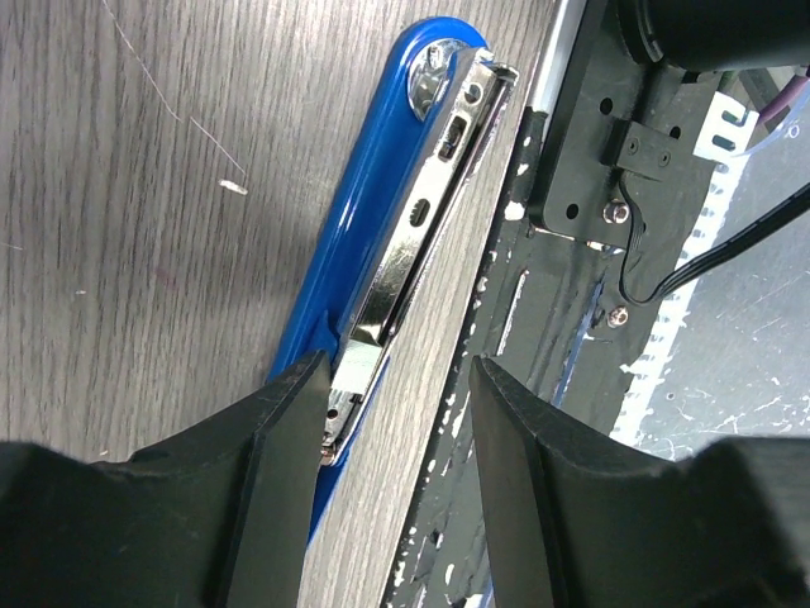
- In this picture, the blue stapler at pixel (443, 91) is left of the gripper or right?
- Right.
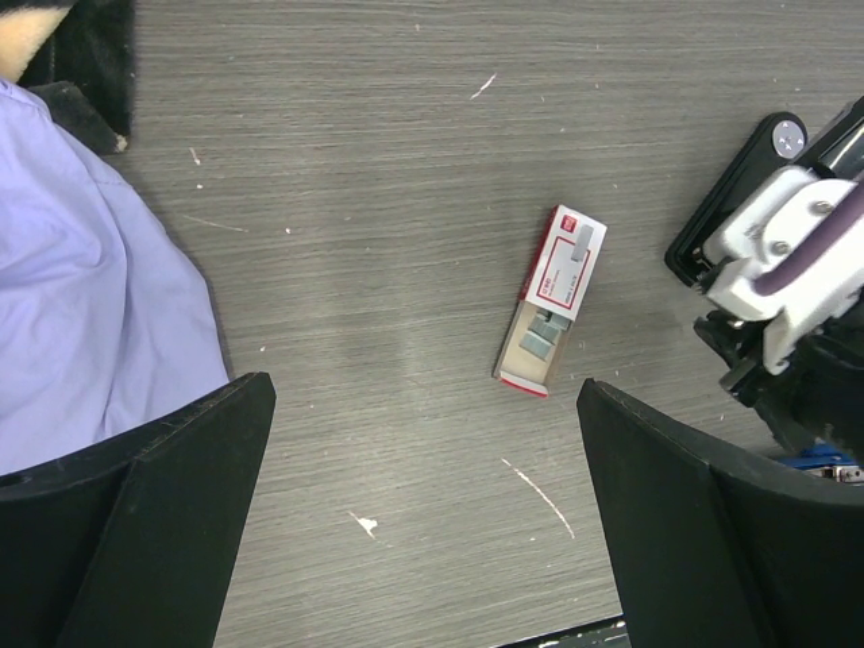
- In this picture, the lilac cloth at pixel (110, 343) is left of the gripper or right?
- Left.
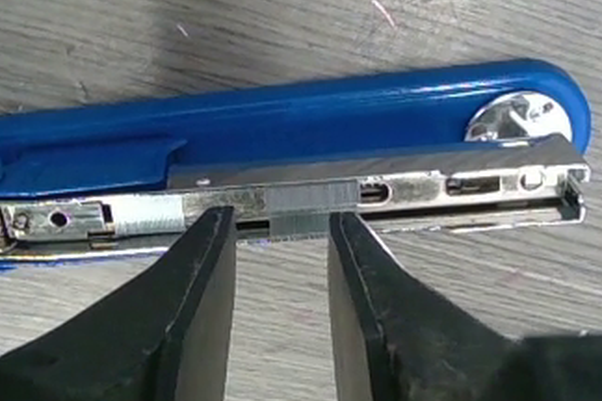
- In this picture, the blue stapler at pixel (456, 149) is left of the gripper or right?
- Right.
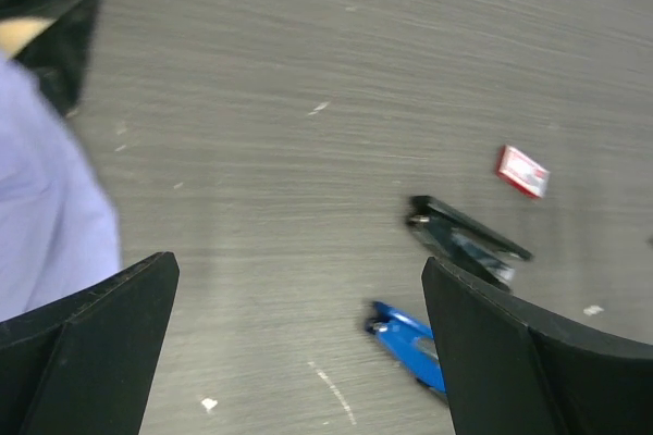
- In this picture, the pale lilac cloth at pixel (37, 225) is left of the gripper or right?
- Left.
